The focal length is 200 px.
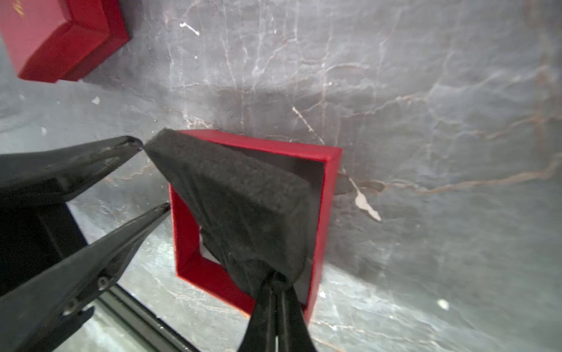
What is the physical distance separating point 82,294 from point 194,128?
0.108 meters

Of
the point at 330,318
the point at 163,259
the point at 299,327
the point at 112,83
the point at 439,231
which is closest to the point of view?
the point at 299,327

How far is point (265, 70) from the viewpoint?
102 millimetres

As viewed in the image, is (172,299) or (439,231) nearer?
(439,231)

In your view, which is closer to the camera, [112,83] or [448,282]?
[448,282]

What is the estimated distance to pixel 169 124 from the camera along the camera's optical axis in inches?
5.45

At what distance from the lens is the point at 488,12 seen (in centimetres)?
6.7

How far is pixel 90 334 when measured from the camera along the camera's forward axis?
0.289 m

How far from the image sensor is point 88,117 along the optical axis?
0.177 metres

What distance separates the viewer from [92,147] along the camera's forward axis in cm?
9.8

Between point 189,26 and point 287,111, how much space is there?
77 millimetres

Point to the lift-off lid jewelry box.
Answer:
(329, 195)

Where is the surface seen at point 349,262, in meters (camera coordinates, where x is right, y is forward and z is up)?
(0.040, 0.107, -0.044)

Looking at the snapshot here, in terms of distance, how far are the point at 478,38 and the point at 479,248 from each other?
0.076 metres

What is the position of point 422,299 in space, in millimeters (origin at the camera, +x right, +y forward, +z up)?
(72, 96, -57)

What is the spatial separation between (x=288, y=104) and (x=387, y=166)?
55 mm

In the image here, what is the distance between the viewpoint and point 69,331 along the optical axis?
117mm

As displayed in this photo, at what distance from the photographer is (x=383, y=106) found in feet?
0.279
